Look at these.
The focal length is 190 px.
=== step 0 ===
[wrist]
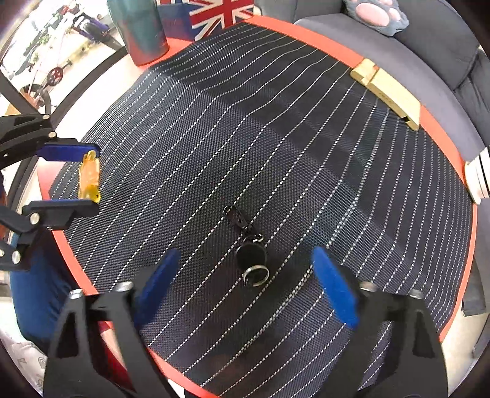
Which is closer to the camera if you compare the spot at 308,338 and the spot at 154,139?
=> the spot at 308,338
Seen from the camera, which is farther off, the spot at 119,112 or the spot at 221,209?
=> the spot at 119,112
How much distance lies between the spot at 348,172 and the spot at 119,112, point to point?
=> 10.6 in
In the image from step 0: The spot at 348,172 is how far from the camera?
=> 6.1 in
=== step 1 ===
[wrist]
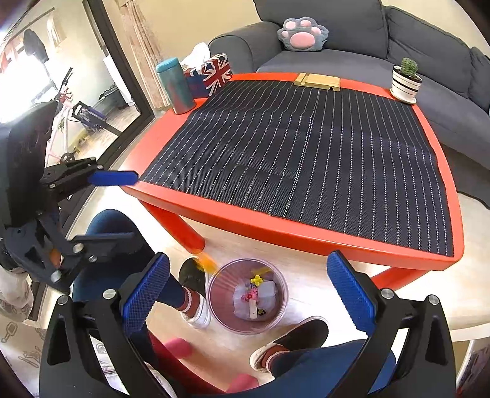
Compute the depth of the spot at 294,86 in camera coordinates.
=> 18.0 in
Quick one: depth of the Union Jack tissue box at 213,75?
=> 19.3 in
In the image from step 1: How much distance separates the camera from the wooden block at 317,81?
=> 17.0 in
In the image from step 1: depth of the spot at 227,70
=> 21.5 in
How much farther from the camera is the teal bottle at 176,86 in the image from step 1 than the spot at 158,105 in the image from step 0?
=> 9.5 in
